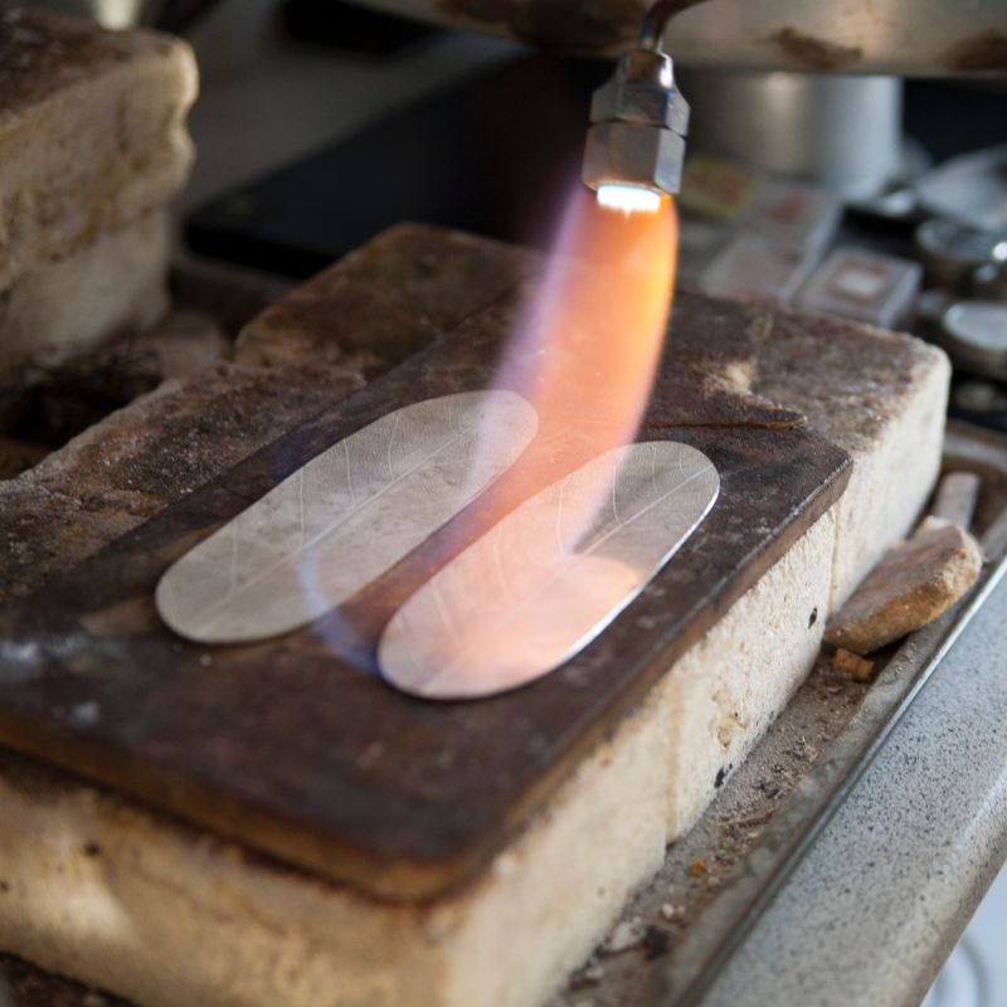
(1) What's the distance to the hex nut on torch seen at (633, 156) from the camera position?
Solution: 17.8 inches
(2) Looking at this picture, how long is the hex nut on torch seen at (633, 156)?
Solution: 0.7 inches
(3) What is the Euclidean distance between the oval silver blank seen at (345, 519) and the hex nut on torch seen at (633, 156)?
Solution: 3.5 inches
